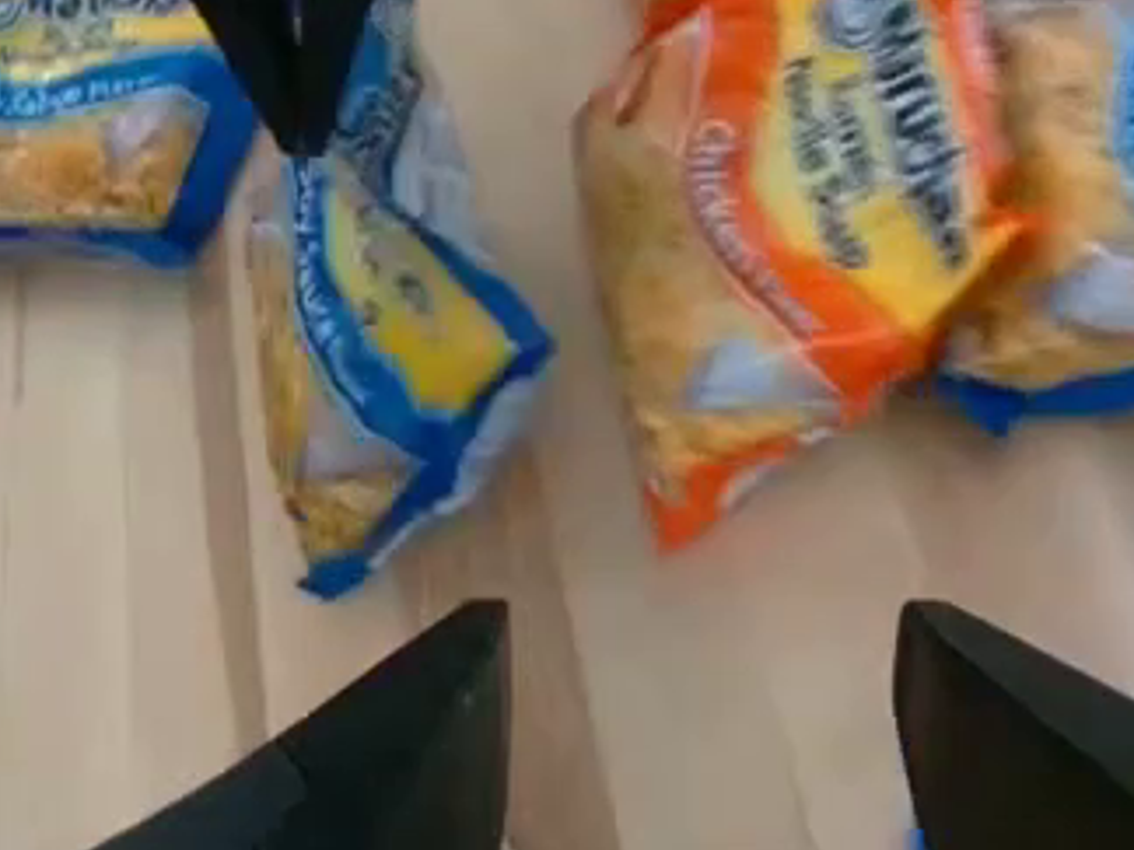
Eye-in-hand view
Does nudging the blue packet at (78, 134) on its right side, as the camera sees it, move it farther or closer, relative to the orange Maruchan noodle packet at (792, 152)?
farther
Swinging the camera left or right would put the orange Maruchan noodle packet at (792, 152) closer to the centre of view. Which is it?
right
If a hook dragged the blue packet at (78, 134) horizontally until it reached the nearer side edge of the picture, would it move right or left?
left
